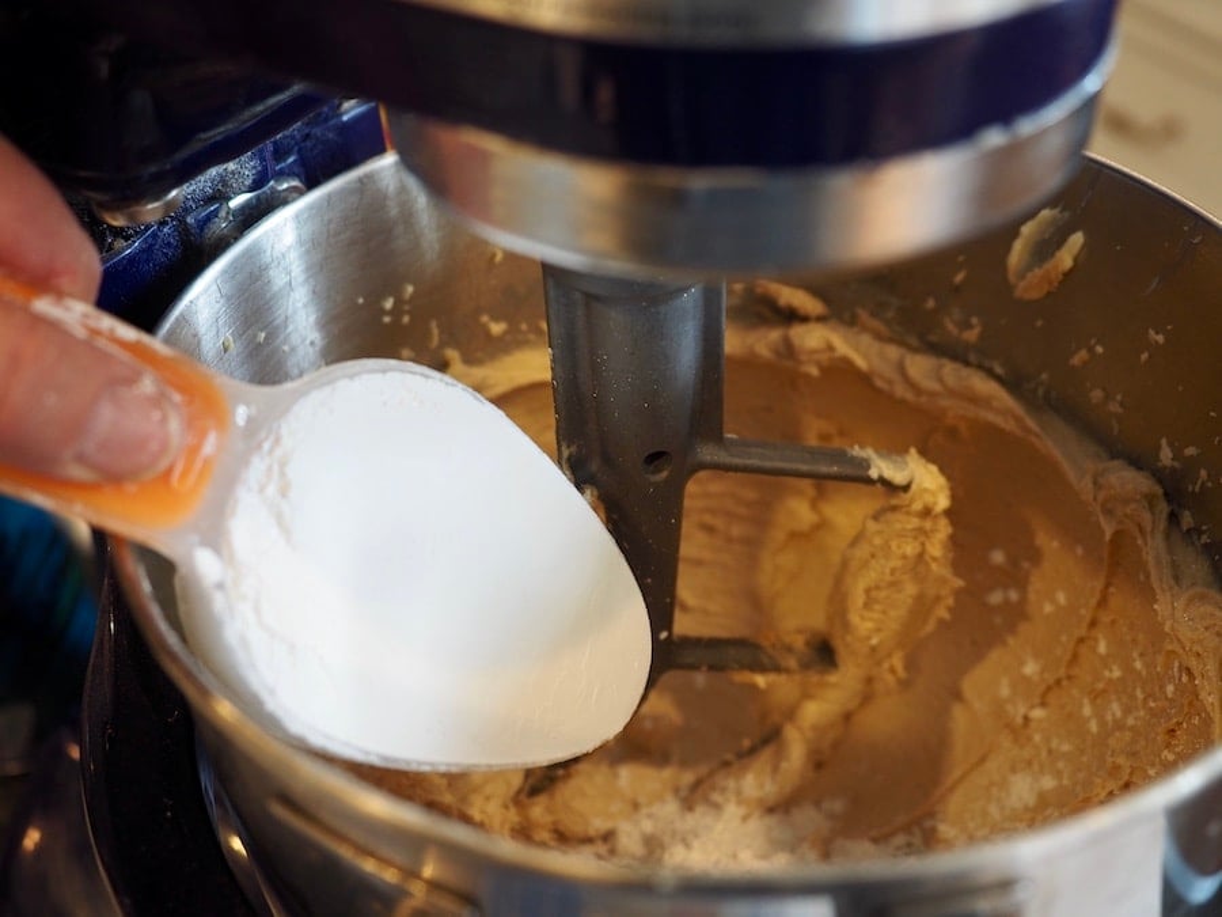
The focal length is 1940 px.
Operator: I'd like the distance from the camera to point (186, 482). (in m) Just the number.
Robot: 0.230
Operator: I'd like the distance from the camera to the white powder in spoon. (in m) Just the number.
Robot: 0.253
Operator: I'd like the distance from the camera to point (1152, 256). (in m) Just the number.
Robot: 0.288
